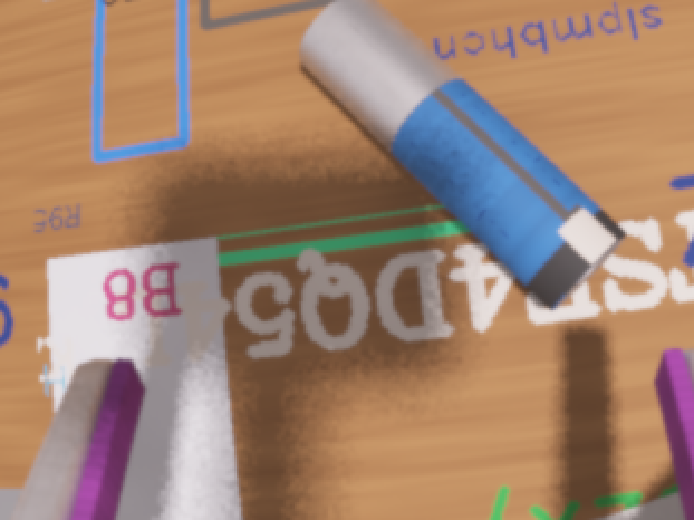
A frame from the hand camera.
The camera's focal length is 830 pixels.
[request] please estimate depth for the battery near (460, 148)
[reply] 0.132 meters
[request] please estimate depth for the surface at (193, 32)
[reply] 0.168 meters
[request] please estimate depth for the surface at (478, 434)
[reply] 0.143 meters
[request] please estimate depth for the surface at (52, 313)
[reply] 0.166 meters
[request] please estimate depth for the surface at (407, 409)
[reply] 0.146 meters
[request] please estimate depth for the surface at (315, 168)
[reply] 0.157 meters
